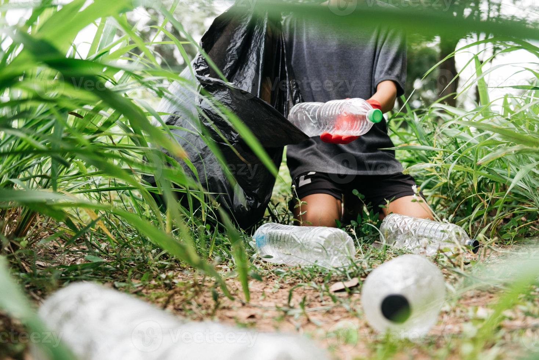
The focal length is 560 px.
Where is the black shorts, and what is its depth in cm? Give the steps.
Pixel: (351, 183)
Opposite edges: (292, 183), (421, 194)
Apparent size = sqrt((421 - 292)**2 + (194 - 183)**2) = 129 px
Actual size ~ 35.9 cm
Distance from the camera = focal length * actual size / apparent size = 560 * 35.9 / 129 = 155.8 cm
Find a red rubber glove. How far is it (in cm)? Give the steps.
Pixel: (344, 124)
Opposite edges: (324, 141), (376, 101)
Apparent size = sqrt((376 - 324)**2 + (141 - 101)**2) = 66 px
Actual size ~ 16.5 cm
Distance from the camera = focal length * actual size / apparent size = 560 * 16.5 / 66 = 140.0 cm
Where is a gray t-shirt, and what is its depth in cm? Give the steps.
Pixel: (343, 78)
Opposite edges: (340, 27), (348, 174)
Apparent size = sqrt((348 - 340)**2 + (174 - 27)**2) = 147 px
Actual size ~ 41.8 cm
Distance from the camera = focal length * actual size / apparent size = 560 * 41.8 / 147 = 159.2 cm
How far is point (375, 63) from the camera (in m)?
1.61
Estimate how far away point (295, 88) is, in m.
1.60
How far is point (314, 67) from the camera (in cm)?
163.7
